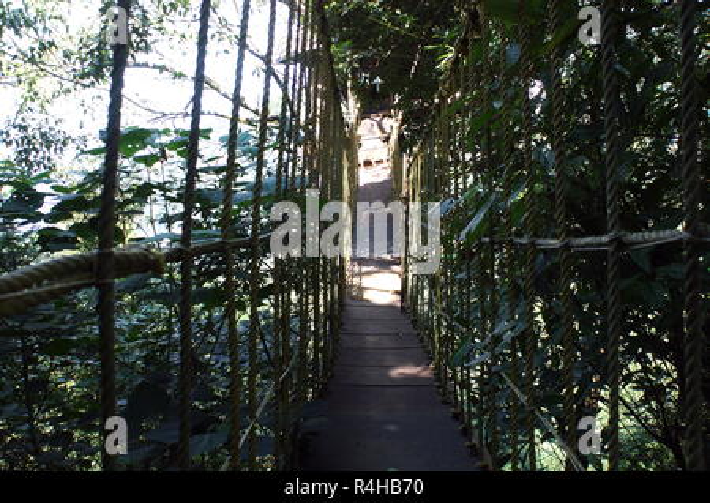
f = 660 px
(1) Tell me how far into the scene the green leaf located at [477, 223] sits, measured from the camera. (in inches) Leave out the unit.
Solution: 79.5
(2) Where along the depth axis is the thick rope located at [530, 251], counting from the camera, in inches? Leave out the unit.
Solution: 71.0
